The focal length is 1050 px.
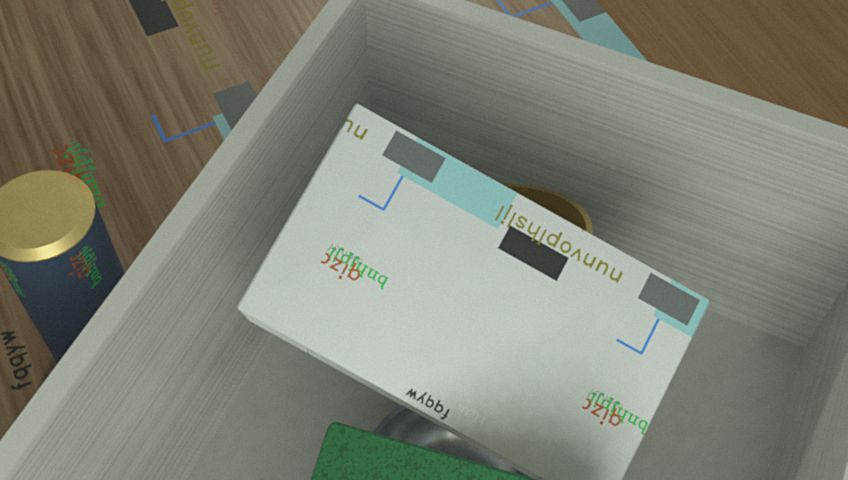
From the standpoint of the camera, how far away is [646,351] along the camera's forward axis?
421 mm

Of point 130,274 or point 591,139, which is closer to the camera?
point 130,274

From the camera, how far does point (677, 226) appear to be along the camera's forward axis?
57.5 cm

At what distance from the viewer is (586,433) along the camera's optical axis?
41.4cm

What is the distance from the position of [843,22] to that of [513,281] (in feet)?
5.56

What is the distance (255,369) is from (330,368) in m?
0.04

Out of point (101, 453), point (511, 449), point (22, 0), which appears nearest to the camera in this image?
point (511, 449)

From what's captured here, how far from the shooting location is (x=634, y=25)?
1.89 metres

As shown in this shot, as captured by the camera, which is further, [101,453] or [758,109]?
[758,109]

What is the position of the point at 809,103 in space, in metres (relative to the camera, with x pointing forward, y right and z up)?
(1.787, 0.655, 0.232)

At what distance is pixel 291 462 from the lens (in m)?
0.57

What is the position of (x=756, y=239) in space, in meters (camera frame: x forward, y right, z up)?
(0.555, 0.176, 0.000)

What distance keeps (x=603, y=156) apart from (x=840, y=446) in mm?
202

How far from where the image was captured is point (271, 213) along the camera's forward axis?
53.2 centimetres

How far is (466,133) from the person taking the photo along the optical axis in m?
0.59

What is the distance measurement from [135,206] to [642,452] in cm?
34.3

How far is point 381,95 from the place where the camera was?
1.970ft
